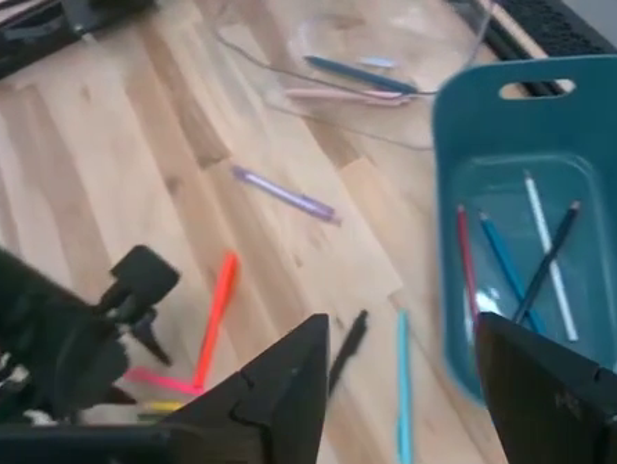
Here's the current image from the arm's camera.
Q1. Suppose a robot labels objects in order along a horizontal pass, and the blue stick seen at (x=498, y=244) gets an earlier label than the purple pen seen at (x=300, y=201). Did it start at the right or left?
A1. Right.

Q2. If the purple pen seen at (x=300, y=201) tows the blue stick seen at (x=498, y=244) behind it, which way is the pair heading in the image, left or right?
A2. Left.

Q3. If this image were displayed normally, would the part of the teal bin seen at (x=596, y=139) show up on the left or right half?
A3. Right.

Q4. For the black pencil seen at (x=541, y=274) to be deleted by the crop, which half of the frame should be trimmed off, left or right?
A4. Right.

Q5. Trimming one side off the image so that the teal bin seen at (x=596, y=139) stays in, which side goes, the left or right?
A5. Left.

